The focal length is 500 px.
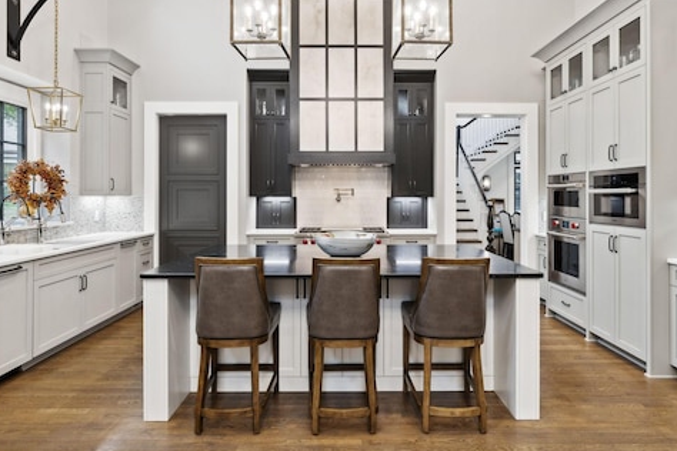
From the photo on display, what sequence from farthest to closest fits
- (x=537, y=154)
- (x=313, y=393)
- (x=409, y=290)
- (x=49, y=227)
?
(x=537, y=154) → (x=49, y=227) → (x=409, y=290) → (x=313, y=393)

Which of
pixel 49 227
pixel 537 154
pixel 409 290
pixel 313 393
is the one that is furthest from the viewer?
pixel 537 154

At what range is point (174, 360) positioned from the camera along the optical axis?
3096 mm

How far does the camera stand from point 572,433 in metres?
2.77

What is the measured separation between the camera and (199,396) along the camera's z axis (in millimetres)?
2767

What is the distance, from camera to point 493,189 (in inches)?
456

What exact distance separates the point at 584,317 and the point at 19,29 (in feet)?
18.4

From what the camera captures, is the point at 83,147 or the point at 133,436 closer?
the point at 133,436

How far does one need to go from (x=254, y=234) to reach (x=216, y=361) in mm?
2824

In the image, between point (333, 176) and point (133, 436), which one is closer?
point (133, 436)

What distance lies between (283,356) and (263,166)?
10.4ft

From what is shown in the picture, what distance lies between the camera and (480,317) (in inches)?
105

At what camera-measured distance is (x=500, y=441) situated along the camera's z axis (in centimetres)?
268

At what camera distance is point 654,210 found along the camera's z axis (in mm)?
3509

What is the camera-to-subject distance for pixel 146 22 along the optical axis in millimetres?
5913

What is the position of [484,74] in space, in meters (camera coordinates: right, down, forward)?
(1.78, -1.83, 5.91)

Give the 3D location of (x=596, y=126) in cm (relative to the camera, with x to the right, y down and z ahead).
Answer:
(226, -87, 427)

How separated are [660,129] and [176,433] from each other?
12.3ft

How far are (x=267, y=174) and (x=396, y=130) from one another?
1.65 meters

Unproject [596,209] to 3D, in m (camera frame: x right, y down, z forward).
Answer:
(2.25, -0.15, 4.28)

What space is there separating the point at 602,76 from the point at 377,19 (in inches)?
87.7

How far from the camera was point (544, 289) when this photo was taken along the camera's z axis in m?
5.65

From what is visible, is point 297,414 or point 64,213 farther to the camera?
point 64,213
